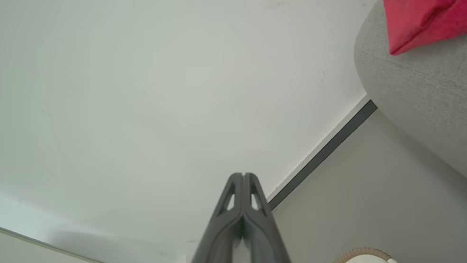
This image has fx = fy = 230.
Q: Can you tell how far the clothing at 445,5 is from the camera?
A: About 197 mm
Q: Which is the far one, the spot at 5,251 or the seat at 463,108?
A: The spot at 5,251
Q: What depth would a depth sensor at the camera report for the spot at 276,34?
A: About 626 mm
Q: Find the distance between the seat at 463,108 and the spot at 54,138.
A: About 958 mm
